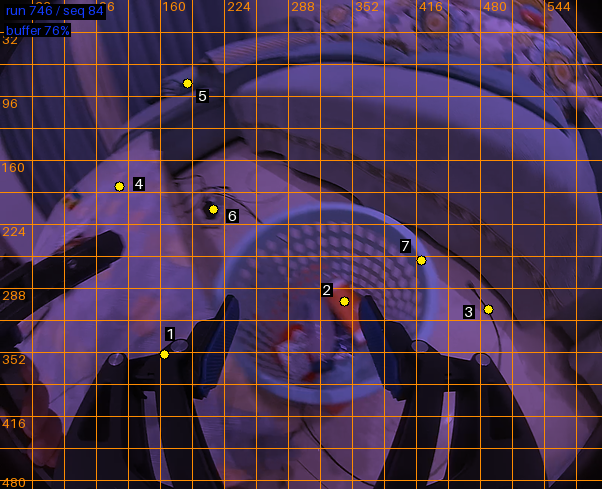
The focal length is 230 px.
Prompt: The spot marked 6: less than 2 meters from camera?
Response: Yep.

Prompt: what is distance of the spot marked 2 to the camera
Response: The spot marked 2 sits about 0.391 meters away.

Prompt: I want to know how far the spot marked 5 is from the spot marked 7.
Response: Best guess: 1.596 meters.

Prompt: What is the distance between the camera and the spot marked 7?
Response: Looks like 0.252 meters.

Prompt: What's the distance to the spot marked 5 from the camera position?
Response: 1.085 meters, roughly.

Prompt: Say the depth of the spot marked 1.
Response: 0.066 meters.

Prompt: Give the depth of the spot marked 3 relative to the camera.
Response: Roughly 0.466 meters.

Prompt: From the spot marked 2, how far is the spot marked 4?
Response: That's roughly 0.583 meters.

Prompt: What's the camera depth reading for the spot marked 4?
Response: It's 0.432 meters away.

